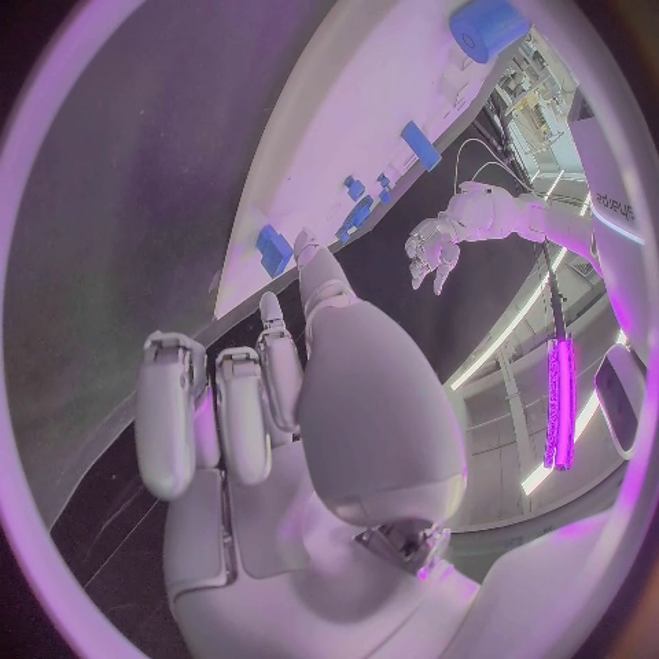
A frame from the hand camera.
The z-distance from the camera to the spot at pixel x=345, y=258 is 1012 mm.
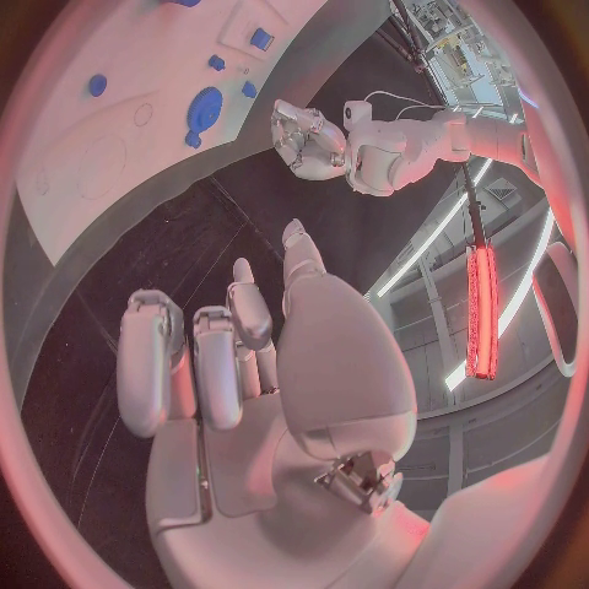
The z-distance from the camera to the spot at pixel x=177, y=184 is 252 mm.
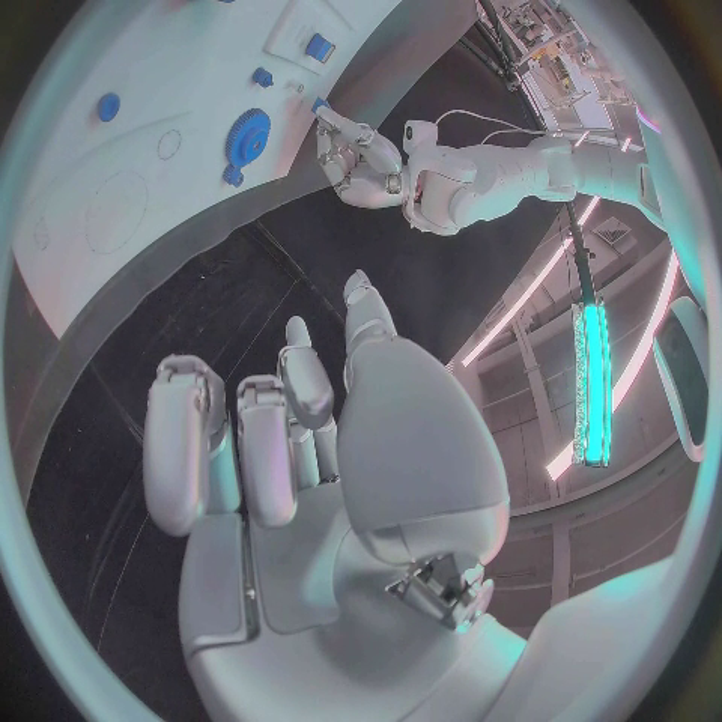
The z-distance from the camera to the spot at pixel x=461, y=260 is 1032 mm.
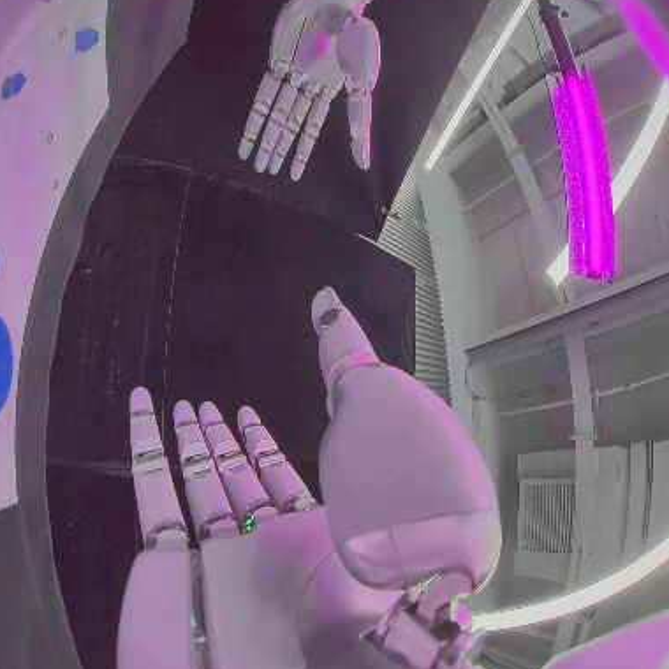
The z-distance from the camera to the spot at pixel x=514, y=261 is 2082 mm.
